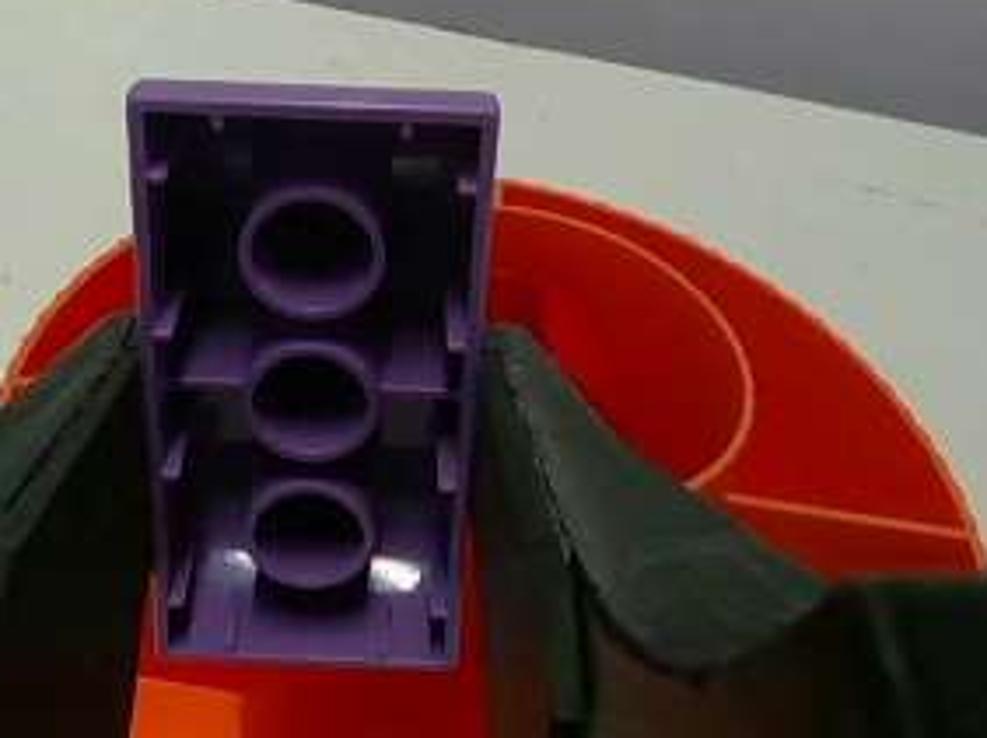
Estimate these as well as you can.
Which way, left or right, should the orange bowl near (813, 431) be dragged across the image to reach the purple brick near (316, 250)?

Left.

Relative to the photo, should the purple brick near (316, 250) be pushed down or up so it arrives at the orange bowl near (813, 431)?

Down.

The gripper's maximum opening is 1 centimetre. Is the purple brick near (316, 250) narrow enough to go between the fingers?

No.

